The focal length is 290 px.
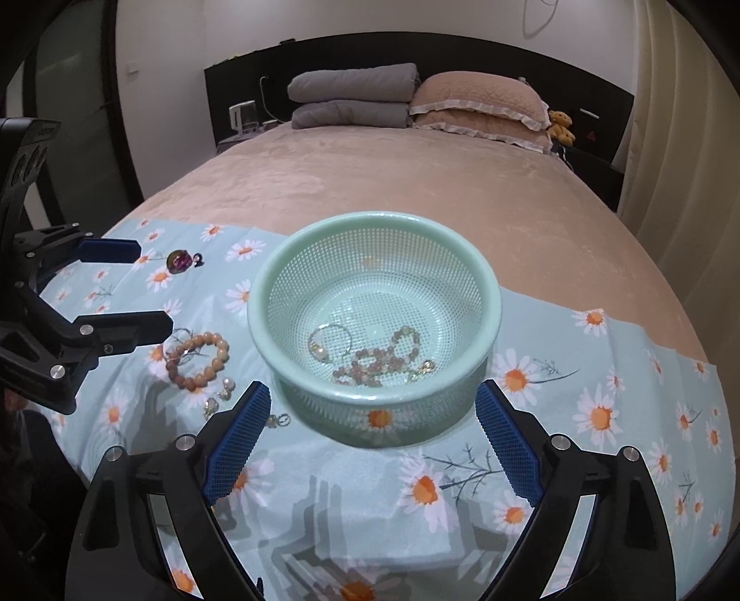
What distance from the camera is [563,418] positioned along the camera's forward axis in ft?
0.665

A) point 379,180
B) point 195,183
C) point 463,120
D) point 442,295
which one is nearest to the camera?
point 442,295

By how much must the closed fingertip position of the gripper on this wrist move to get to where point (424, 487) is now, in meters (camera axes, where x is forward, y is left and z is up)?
(0.048, -0.040, -0.096)

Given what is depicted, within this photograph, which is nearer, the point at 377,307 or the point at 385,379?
the point at 385,379

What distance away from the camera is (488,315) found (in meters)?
0.204

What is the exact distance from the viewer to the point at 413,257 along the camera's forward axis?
1.023 ft

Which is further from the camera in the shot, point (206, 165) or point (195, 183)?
point (206, 165)

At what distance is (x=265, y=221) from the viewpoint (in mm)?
447

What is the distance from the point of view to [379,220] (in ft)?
0.968

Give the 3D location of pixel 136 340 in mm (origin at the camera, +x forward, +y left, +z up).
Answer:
(98, 107, -15)

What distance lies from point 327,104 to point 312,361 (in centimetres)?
137.7

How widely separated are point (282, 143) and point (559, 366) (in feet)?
3.651

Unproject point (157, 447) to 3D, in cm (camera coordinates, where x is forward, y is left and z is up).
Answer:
(18.9, 19.9, -13.2)

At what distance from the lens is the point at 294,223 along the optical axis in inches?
17.34

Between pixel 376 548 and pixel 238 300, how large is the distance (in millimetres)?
296

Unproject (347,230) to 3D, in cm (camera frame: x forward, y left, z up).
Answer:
(29.8, 2.3, 8.3)

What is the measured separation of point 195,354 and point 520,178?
825mm

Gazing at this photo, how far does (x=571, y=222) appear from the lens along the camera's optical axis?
1.579 ft

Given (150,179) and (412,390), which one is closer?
(412,390)

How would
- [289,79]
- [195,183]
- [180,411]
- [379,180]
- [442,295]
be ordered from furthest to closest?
[289,79]
[195,183]
[379,180]
[442,295]
[180,411]

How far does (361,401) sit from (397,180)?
53.4 centimetres

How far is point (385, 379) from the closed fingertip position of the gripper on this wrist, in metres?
0.127

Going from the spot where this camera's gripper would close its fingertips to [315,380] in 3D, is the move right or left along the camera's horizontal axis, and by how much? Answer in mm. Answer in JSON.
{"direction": "left", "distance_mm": 35}

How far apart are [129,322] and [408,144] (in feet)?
3.214

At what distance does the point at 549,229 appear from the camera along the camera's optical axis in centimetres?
44.4

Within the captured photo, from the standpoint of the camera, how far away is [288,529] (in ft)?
0.512

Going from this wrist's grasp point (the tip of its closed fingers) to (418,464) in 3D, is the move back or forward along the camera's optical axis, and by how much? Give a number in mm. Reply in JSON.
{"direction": "forward", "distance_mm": 61}
